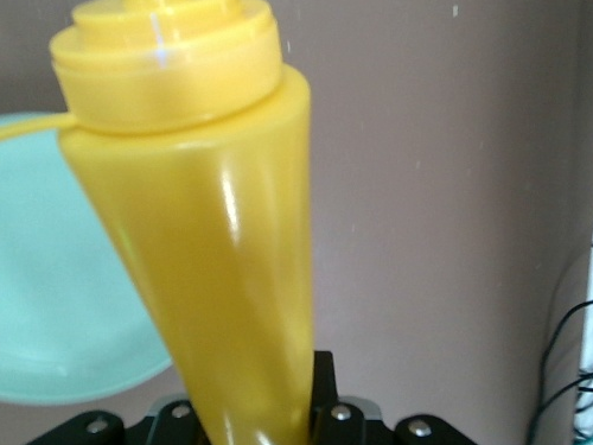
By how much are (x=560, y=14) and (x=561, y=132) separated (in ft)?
0.33

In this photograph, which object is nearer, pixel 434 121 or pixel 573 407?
pixel 434 121

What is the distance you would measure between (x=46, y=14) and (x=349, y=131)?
20.1 cm

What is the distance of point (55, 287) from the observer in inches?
12.24

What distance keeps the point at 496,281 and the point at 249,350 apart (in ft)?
1.32

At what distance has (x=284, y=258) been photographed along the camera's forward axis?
0.328 ft

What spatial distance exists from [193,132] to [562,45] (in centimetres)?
38.6

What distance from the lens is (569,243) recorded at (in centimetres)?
46.1

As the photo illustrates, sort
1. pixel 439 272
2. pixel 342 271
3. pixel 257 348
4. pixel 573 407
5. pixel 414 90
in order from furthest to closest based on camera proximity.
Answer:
pixel 573 407 → pixel 439 272 → pixel 342 271 → pixel 414 90 → pixel 257 348

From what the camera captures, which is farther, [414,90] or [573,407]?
[573,407]

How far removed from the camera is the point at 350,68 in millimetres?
316

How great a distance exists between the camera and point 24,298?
30.7 cm

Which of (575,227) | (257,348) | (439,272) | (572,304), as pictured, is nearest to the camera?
(257,348)

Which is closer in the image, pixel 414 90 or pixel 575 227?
pixel 414 90

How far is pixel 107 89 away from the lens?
7.8 cm

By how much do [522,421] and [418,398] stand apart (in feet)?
0.59

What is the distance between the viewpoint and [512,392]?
0.53 metres

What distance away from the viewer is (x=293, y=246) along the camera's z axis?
0.336 ft

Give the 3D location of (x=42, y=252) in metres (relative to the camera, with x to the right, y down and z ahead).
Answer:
(-0.164, 0.019, 0.298)

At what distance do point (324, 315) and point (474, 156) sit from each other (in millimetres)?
185

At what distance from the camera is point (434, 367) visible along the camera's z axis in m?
0.47

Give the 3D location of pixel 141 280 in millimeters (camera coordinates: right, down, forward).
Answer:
(-31, 12, 92)

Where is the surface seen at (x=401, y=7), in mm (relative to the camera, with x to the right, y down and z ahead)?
(72, -148, 310)
